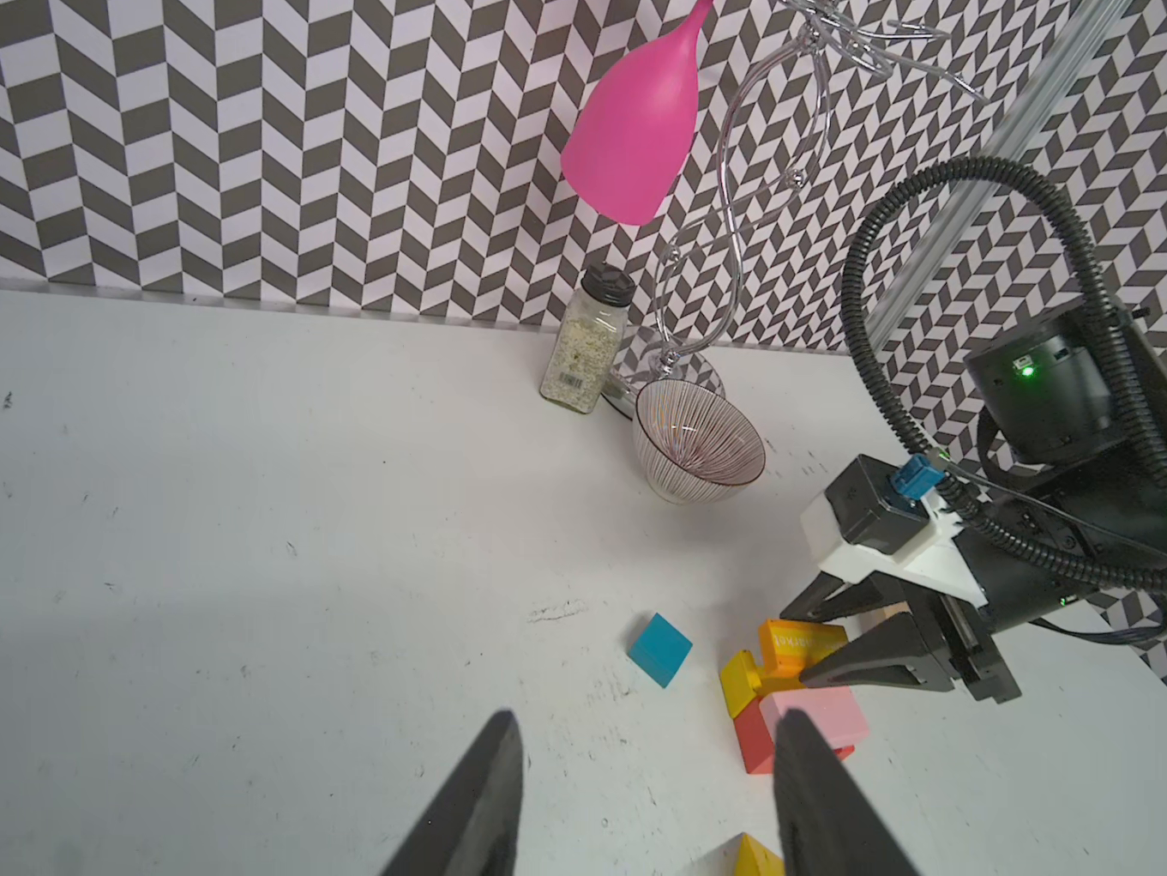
Question: I'm about to grab the spice jar. How wide is it?
Answer: 5.1 cm

Question: The spice jar: how long?
Answer: 12.0 cm

Question: Pick the farther one: the yellow block at pixel column 794, row 645 or the spice jar.
Answer: the spice jar

